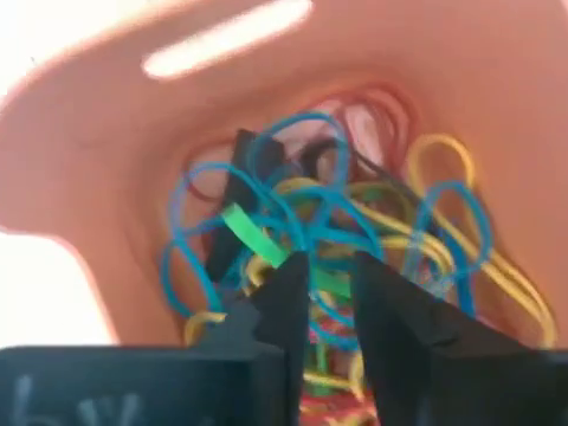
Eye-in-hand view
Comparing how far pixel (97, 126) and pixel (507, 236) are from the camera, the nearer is pixel (97, 126).
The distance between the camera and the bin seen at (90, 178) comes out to 11.7 centimetres.
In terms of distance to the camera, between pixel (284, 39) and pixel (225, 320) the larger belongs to pixel (284, 39).
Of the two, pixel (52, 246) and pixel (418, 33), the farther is pixel (52, 246).
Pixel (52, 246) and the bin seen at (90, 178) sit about 7.2 centimetres from each other.
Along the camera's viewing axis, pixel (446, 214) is 14.8 centimetres out.
